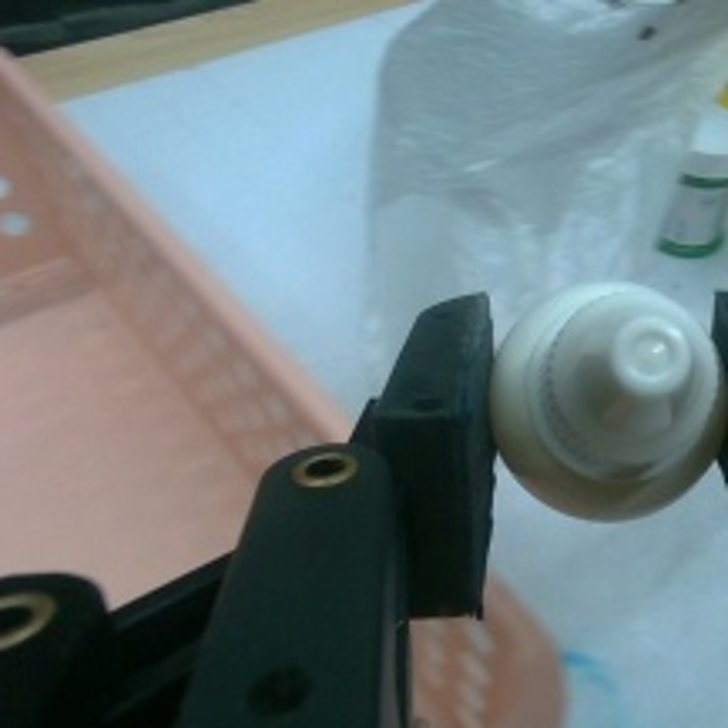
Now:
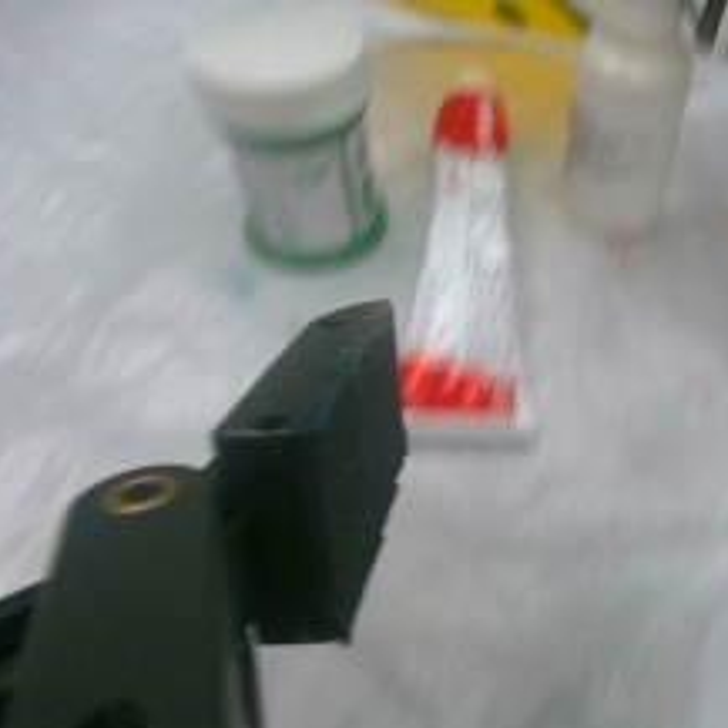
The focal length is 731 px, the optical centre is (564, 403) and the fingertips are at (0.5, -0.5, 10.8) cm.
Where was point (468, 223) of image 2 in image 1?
out of view
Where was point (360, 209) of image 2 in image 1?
[717, 227]
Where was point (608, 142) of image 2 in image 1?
out of view
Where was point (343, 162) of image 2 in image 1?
[723, 198]
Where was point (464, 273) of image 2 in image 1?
out of view
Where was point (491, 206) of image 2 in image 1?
out of view
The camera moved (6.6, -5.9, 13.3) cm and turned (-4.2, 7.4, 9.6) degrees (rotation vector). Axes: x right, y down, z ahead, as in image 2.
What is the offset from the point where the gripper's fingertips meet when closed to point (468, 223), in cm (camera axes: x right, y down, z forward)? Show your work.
Match in image 1: out of view, so can't triangulate
Estimated depth ≈ 19.5 cm
Right of the camera = (x − centre x) × depth ÷ focal length = (468 − 564) × 19.5 ÷ 731 = -2.6 cm
Down from the camera = (y − centre y) × depth ÷ focal length = (223 − 403) × 19.5 ÷ 731 = -4.8 cm
Offset = (right, down, depth) − fingertips = (-2.6, -4.8, 19.5) − (0.5, -0.5, 10.8) = (-3.1, -4.3, 8.7) cm
Is that point where the fingertips would close? no
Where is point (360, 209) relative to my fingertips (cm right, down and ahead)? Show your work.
Match in image 1: (717, 227)
Lens distortion: small
Corrected for the turn = (717, 227) rotated by (4.2, -7.4, -9.6) degrees = (587, 157)
Shift in x = 587 − 360 = 227 px
Pixels from centre = 587 − 564 = 23 px
Depth = (focal length × move right − pixels from centre × move ahead) ÷ shift = (731 × 6.6 − 23 × 13.3) ÷ 227 = (4824.6 − 305.9) ÷ 227 = 4518.7 ÷ 227 = 19.9 cm
Right of the camera = (x − centre x) × depth ÷ focal length = (360 − 564) × 19.9 ÷ 731 = -5.6 cm
Down from the camera = (y − centre y) × depth ÷ focal length = (209 − 403) × 19.9 ÷ 731 = -5.3 cm
Offset = (right, down, depth) − fingertips = (-5.6, -5.3, 19.9) − (0.5, -0.5, 10.8) = (-6.1, -4.8, 9.1) cm
Is that point where the fingertips would close? no
